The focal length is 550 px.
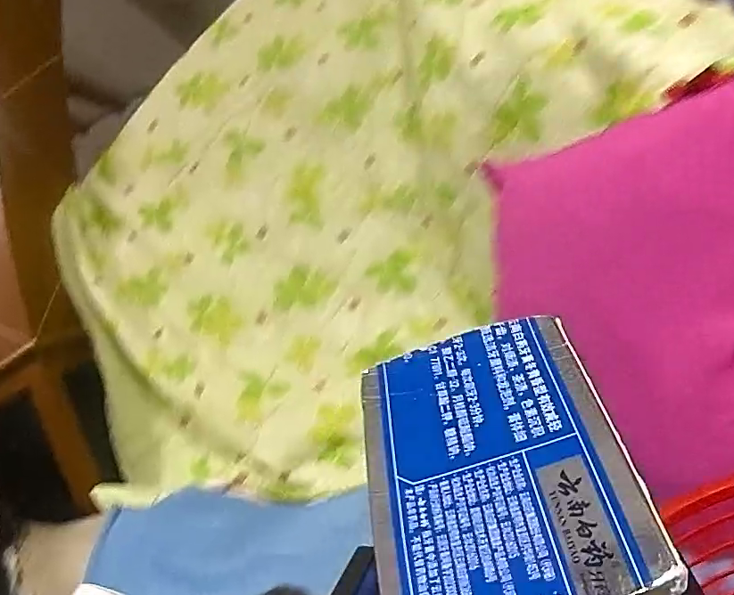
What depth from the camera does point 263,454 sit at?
0.964m

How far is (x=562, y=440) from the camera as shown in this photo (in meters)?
0.104

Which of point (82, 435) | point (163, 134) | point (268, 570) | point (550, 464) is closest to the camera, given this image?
point (550, 464)

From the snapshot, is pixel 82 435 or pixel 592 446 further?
pixel 82 435

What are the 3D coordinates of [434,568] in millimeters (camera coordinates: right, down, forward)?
(11, 48, 89)

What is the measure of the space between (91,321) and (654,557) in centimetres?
132.8

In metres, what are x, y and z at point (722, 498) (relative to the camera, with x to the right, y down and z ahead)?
(0.174, 0.096, 0.216)

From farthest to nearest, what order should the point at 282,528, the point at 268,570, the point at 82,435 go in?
the point at 82,435 → the point at 282,528 → the point at 268,570

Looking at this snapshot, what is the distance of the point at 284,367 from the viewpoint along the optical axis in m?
1.083

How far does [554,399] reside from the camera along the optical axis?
0.370 ft

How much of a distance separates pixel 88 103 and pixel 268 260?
3.474 m

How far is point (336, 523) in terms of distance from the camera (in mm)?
687

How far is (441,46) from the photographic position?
87.3 cm

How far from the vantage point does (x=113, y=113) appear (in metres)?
3.952

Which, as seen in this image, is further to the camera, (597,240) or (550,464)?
(597,240)

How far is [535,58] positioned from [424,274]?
1.630ft

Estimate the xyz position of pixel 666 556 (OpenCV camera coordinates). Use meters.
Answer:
(0.050, 0.043, 0.075)

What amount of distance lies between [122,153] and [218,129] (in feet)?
0.889

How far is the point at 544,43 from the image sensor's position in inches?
27.21

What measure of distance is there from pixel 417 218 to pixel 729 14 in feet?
2.270

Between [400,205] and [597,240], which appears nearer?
[597,240]

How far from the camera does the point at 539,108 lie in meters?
0.707

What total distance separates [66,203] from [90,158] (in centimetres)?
326.8
